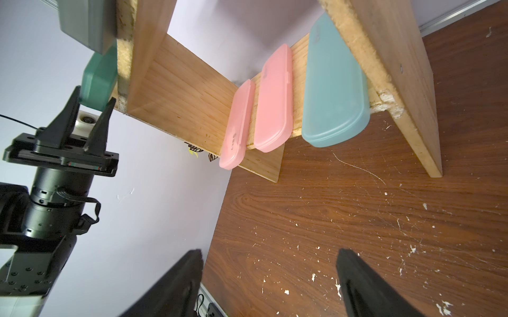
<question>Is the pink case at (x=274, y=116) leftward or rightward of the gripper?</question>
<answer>Right</answer>
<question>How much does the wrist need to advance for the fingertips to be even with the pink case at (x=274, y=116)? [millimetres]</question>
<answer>213 millimetres</answer>
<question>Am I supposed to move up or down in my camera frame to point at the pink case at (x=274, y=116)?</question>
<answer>Up</answer>
